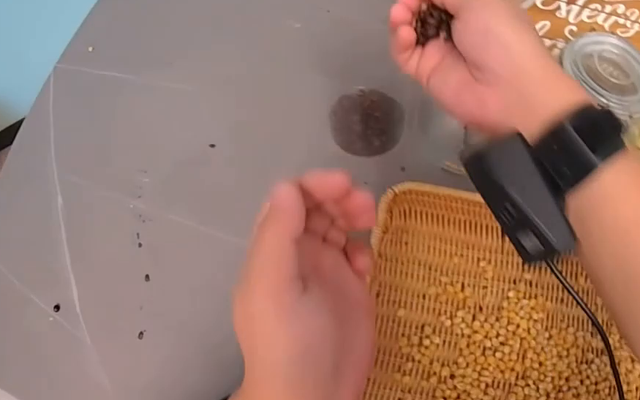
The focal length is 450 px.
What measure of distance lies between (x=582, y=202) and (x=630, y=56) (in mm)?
219

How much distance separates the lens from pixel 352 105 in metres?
0.463

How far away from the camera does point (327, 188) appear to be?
0.743ft

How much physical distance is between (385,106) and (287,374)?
0.337m

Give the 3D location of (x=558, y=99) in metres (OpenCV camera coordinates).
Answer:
(0.126, -0.056, 0.214)

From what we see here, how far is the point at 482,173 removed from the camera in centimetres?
20.8

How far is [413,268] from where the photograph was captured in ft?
1.321

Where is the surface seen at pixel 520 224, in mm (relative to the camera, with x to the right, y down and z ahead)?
(100, 12, 209)

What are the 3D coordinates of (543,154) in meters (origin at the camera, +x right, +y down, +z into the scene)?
(0.116, -0.025, 0.215)

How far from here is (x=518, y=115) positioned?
0.747ft

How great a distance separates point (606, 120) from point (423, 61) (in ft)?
0.412

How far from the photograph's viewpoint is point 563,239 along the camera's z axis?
20.0 centimetres

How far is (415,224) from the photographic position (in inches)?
16.50

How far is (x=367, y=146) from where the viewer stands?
17.85 inches

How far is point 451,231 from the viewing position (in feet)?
1.349
